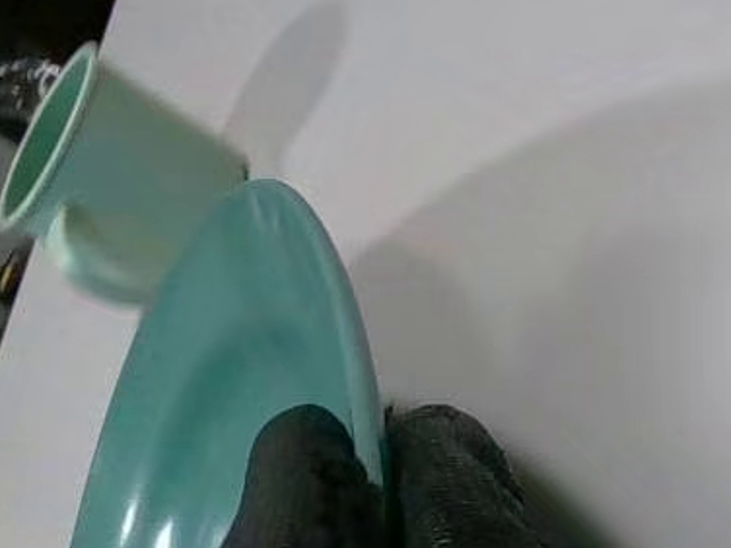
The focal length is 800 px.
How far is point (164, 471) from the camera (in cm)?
23.9
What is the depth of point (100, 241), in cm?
31.1
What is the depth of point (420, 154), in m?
0.244
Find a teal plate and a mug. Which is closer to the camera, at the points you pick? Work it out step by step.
Teal plate: pixel (249, 333), depth ≈ 19.1 cm
Mug: pixel (115, 177), depth ≈ 30.6 cm
Compare the depths: 19.1 < 30.6
Closer to the camera: teal plate
